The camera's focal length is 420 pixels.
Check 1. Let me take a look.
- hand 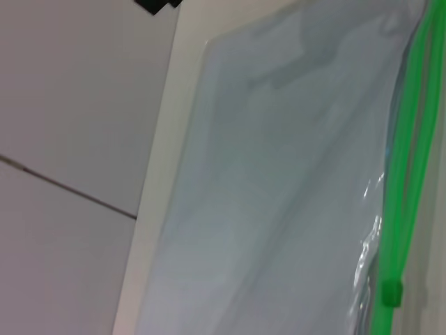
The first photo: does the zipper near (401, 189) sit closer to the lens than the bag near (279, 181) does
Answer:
Yes
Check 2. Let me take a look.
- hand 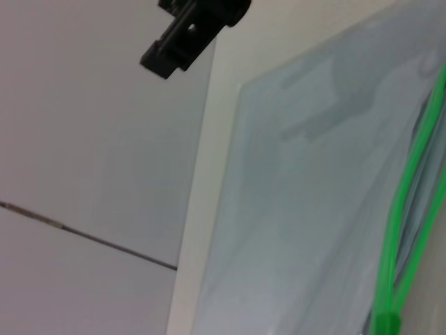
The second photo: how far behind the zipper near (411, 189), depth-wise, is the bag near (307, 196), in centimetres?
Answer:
6.5 cm
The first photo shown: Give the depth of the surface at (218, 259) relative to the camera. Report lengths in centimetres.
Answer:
32.0 cm
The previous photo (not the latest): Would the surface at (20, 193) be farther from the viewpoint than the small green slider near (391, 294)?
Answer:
Yes
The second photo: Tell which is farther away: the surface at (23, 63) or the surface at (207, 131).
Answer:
The surface at (207, 131)
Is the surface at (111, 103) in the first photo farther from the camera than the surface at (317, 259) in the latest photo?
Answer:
Yes
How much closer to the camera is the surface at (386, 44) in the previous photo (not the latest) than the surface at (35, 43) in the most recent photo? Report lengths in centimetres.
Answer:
8.1 cm
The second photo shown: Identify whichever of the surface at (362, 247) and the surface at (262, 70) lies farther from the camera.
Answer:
The surface at (262, 70)
